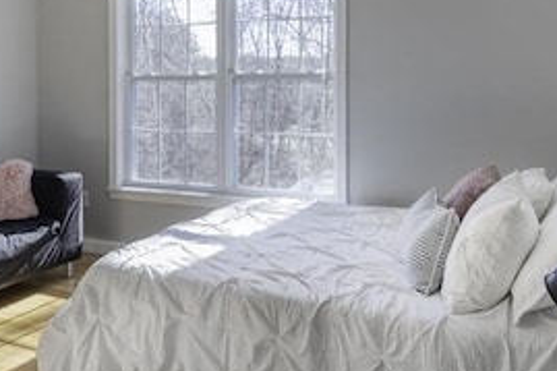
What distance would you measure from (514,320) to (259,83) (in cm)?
266

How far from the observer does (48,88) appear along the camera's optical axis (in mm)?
4777

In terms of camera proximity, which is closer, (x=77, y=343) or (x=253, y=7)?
(x=77, y=343)

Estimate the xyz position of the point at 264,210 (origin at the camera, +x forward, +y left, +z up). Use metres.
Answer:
(3.43, 0.08, -0.13)

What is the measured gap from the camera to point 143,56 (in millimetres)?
4481

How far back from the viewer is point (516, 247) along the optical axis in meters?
1.88

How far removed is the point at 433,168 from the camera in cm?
356

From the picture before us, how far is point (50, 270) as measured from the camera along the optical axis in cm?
417

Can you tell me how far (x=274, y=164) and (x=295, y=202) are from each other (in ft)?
1.76

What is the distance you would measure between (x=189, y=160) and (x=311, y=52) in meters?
1.20

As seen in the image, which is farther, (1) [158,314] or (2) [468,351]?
(1) [158,314]

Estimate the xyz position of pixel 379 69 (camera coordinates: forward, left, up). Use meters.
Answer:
(3.63, -0.61, 0.71)

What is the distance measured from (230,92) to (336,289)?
232 cm

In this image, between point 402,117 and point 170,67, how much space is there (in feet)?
5.80

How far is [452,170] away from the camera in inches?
138

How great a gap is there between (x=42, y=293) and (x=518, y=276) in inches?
119

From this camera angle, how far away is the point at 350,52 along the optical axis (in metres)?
3.70

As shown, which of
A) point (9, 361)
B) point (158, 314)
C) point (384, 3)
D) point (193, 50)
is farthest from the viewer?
point (193, 50)

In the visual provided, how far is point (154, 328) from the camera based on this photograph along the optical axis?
228cm

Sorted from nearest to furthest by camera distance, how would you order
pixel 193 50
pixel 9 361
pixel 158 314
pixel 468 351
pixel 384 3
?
pixel 468 351 < pixel 158 314 < pixel 9 361 < pixel 384 3 < pixel 193 50

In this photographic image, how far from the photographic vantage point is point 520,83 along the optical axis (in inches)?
130

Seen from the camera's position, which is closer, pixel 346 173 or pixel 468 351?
pixel 468 351

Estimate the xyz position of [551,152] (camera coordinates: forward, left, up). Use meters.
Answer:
(3.29, -1.48, 0.19)
